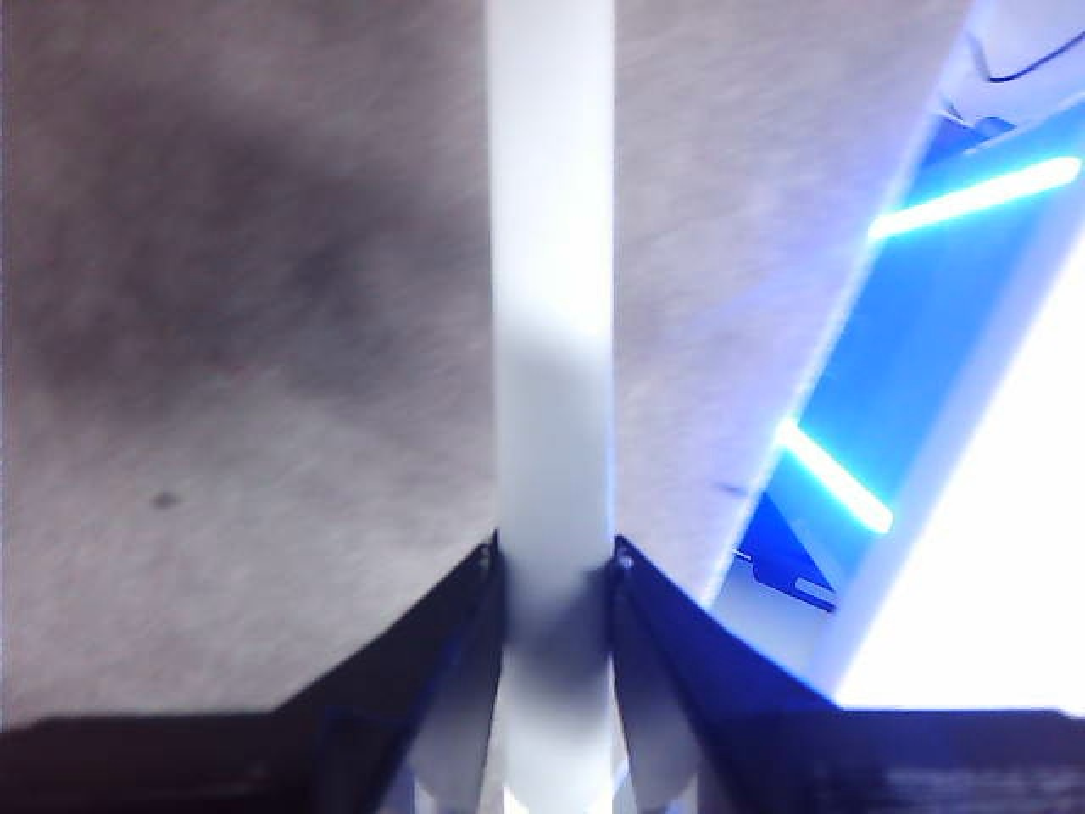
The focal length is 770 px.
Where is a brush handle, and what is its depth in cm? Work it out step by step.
Location: (553, 426)
Opposite edges: (496, 407), (613, 406)
Apparent size = √((613 − 496)² + (407 − 406)²) = 117 px
Real size ≈ 1.8 cm
Distance = focal length × real size ÷ apparent size = 770 × 1.8 ÷ 117 = 11.8 cm
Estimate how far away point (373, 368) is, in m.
0.211
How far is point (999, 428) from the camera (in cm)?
22.3
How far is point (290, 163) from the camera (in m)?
0.202
